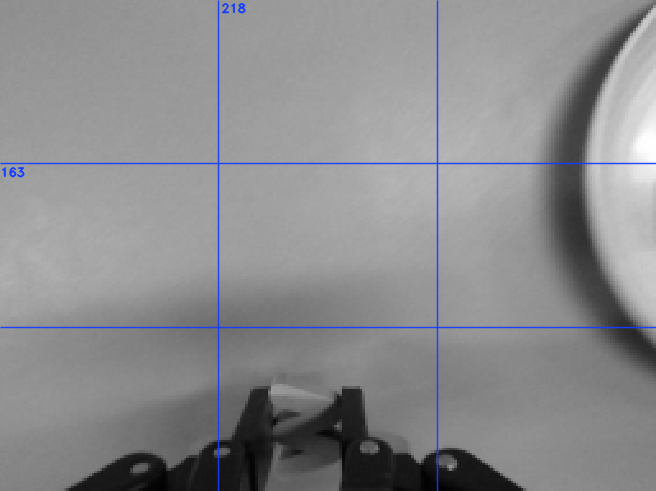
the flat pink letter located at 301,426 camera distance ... 6in
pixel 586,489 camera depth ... 8in
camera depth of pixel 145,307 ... 9in
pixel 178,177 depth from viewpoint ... 9in
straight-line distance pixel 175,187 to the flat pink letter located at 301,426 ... 5in
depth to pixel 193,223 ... 9in
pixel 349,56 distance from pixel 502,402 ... 7in
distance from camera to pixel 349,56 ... 8in
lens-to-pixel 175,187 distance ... 9in
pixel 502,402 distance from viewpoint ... 8in
